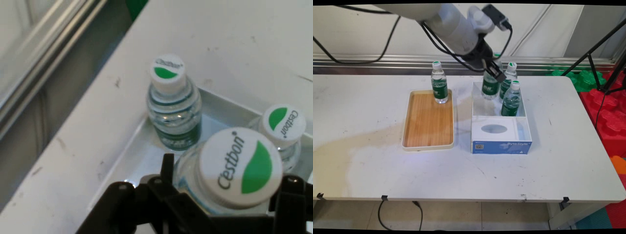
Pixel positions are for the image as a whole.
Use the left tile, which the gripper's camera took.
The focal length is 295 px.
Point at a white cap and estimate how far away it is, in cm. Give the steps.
Pixel: (239, 165)
Edges: (199, 167), (281, 167)
Apparent size = 281 - 199 = 82 px
Actual size ~ 3.7 cm
Depth = focal length * actual size / apparent size = 295 * 3.7 / 82 = 13.3 cm
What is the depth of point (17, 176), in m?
0.784
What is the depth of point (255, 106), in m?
0.435
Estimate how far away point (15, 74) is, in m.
0.536
